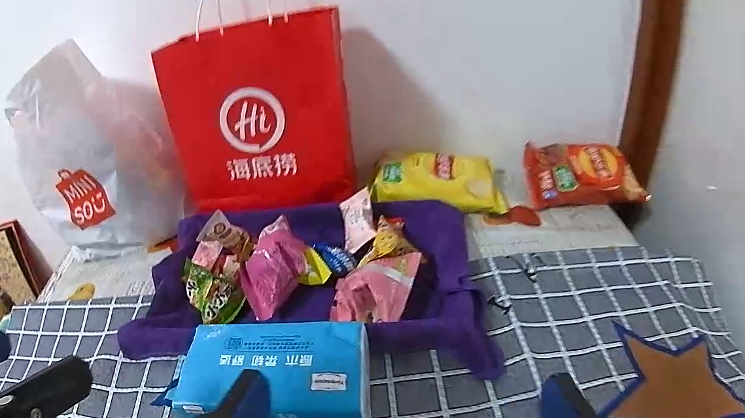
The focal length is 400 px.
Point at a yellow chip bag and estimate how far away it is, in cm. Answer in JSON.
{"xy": [457, 179], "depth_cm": 54.4}
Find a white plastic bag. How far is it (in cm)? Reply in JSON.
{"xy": [94, 142], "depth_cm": 37.3}
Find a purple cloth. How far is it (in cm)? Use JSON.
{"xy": [447, 307], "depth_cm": 38.0}
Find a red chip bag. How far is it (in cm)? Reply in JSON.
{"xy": [562, 174], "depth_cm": 55.5}
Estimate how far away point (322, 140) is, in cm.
46.5
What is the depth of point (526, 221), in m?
0.533
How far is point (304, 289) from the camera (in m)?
0.429
